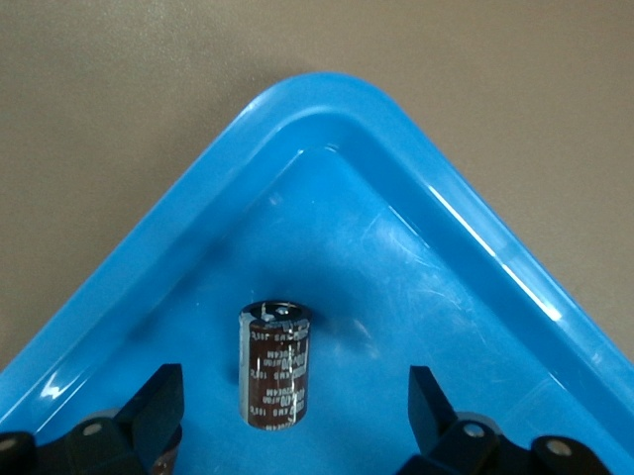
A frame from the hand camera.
Prompt: For this image, determine the depth of the dark brown capacitor seen at <275, 371>. I need it in mm.
Response: 150

Prompt: Give me the range from the camera to the spot at pixel <371, 155>. I need it in mm.
Response: 147

Prompt: Distance of the spot at pixel <148, 35> from the lens (mm)?
Response: 153

Prompt: Is the spot at pixel <22, 206> less than 90mm from the camera?
Response: Nope

Prompt: Is it more than 90mm from the camera to the spot at pixel <26, 186>?
Response: Yep

